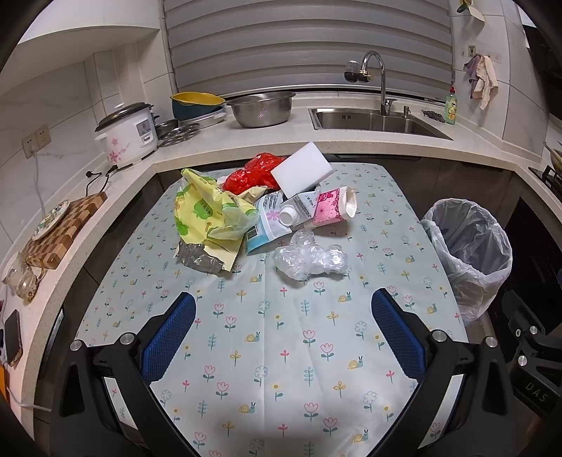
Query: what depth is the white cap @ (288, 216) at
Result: That's 34.1 centimetres.
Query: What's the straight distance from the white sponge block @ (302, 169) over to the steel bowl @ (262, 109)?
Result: Straight line: 45.4 centimetres.
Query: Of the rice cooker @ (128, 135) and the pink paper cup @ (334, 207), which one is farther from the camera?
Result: The rice cooker, it's more distant.
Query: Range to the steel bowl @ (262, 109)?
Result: Maybe 68.9 centimetres.
